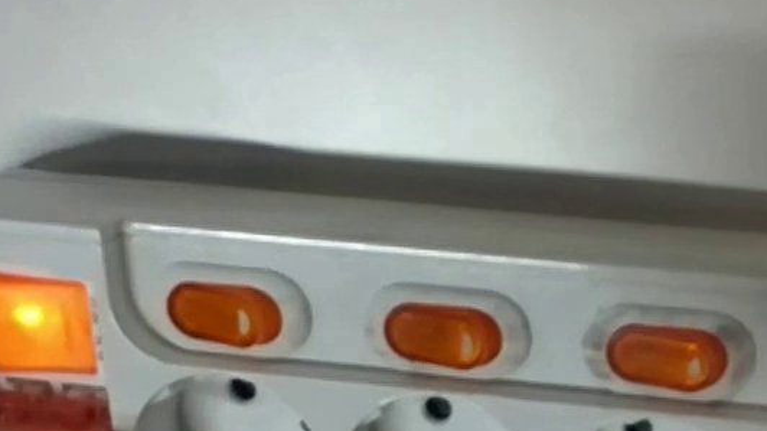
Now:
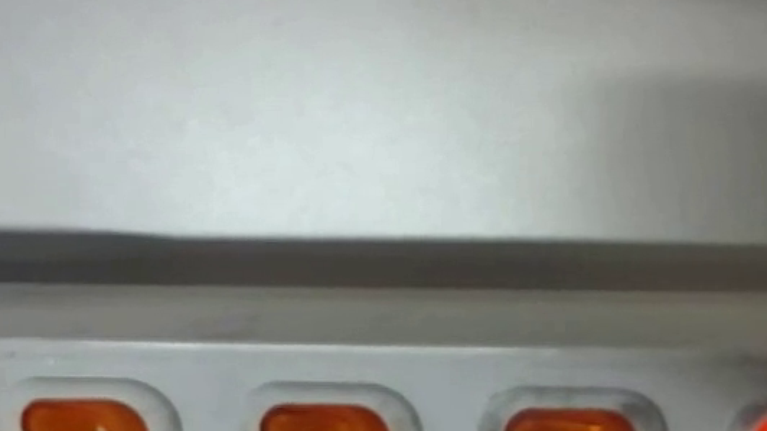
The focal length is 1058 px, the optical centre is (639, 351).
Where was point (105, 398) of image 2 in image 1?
[248, 285]
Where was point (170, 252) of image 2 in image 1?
[300, 165]
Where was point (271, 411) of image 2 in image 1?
[396, 309]
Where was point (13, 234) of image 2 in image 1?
[157, 136]
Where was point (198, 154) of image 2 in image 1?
[336, 75]
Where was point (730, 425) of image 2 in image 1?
out of view
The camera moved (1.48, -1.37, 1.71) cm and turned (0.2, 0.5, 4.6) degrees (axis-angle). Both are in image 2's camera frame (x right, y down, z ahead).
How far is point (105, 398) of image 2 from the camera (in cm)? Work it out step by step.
Same point in image 1: (248, 285)
Lens distortion: small
With the camera's turn undone = (248, 285) rotated by (-0.2, -0.5, -4.6) degrees = (234, 321)
Shift in x = 234 − 105 = 129 px
Pixels from centre = 234 − 639 = -405 px
Depth = (focal length × move right − pixels from centre × move ahead) / shift = (1058 × 1.48 − (-405) × 1.71) / 129 = (1565.84 − (-692.55)) / 129 = 2258.39 / 129 = 17.5 cm
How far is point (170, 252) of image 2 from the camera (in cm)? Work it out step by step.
Same point in image 1: (300, 165)
Lens distortion: small
With the camera's turn undone = (300, 165) rotated by (-0.2, -0.5, -4.6) degrees = (276, 196)
Shift in x = 276 − 170 = 106 px
Pixels from centre = 276 − 639 = -363 px
Depth = (focal length × move right − pixels from centre × move ahead) / shift = (1058 × 1.48 − (-363) × 1.71) / 106 = (1565.84 − (-620.73)) / 106 = 2186.57 / 106 = 20.6 cm
